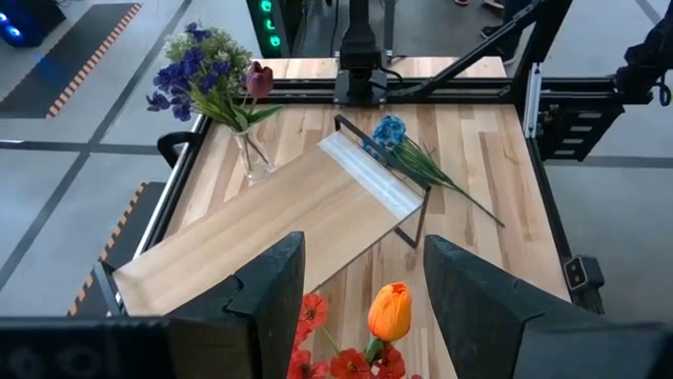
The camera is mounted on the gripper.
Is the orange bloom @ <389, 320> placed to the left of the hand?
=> no
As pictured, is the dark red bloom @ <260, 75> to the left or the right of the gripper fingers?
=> left
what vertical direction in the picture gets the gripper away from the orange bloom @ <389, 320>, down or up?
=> up
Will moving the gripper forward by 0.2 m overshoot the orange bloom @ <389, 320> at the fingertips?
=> yes
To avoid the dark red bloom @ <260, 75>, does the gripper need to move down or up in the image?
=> down
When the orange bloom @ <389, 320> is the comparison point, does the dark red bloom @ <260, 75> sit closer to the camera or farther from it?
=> farther
